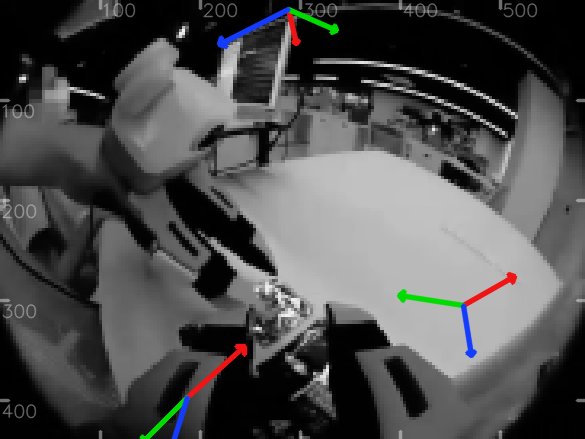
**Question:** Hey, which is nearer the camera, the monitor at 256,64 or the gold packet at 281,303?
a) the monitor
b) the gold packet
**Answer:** b) the gold packet

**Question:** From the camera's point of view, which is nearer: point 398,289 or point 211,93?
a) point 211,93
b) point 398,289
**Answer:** a) point 211,93

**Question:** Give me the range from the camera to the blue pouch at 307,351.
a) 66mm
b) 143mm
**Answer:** b) 143mm

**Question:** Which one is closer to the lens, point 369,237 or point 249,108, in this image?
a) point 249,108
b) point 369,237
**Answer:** b) point 369,237

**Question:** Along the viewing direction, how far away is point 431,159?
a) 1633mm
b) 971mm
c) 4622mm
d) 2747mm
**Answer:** a) 1633mm

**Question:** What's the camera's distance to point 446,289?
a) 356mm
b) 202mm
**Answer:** b) 202mm

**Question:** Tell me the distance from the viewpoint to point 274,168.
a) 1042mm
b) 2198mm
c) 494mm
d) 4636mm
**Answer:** c) 494mm

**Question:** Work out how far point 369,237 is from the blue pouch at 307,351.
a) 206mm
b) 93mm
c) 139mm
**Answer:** a) 206mm

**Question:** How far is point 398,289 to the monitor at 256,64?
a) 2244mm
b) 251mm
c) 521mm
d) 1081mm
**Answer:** c) 521mm

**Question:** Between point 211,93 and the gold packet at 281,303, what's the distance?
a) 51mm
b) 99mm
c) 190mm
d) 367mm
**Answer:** c) 190mm

